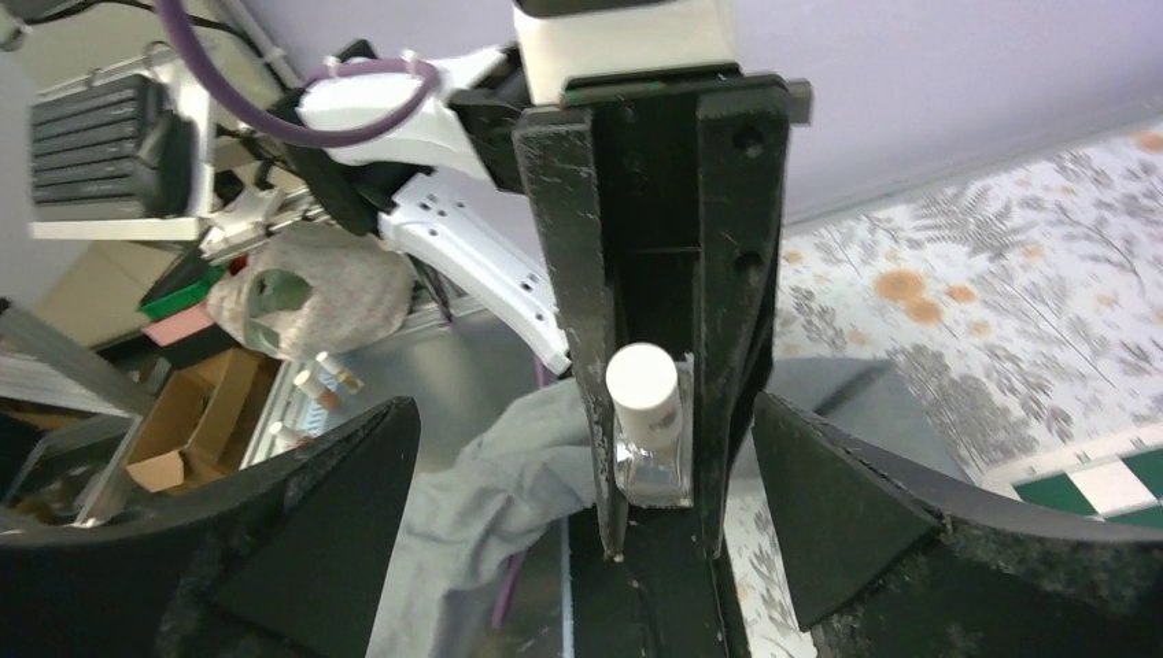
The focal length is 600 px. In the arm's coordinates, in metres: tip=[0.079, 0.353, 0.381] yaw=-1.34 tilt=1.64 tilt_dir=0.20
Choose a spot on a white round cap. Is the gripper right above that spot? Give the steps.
White round cap: pixel (639, 370)
Where the gripper would land: (610, 449)
Gap right in the image ≈ 0.019 m
Gap up in the image ≈ -0.006 m (as if seen from straight overhead; perspective puts the point's pixel above the landing spot)
Image right, in the arm's axes = (cos(yaw), sin(yaw)) = (cos(-1.34), sin(-1.34)) = (0.229, -0.973)
Image up, in the arm's axes = (-sin(yaw), cos(yaw)) = (0.973, 0.229)
Move = gap right · image right + gap up · image up = 0.019 · (0.229, -0.973) + (-0.006) · (0.973, 0.229) = (-0.001, -0.020) m
Goal = tip + move = (0.079, 0.353) + (-0.001, -0.020) = (0.078, 0.333) m
Length of the move = √((-0.001)² + (-0.020)²) = 0.02002 m
Lined up (within 0.02 m)? 0.02002 ≥ 0.02, so no
